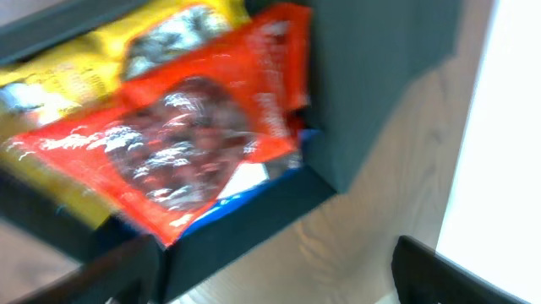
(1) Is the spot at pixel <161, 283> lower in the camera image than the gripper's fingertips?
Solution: Yes.
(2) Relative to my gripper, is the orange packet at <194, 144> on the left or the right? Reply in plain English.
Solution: Left, judging by the image.
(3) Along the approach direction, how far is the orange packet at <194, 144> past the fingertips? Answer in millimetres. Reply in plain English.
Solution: It's 64 mm.
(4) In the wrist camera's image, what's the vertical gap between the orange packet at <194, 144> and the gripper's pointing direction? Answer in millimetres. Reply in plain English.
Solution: I'd say 11 mm up.
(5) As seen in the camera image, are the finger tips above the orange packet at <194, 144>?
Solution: No.
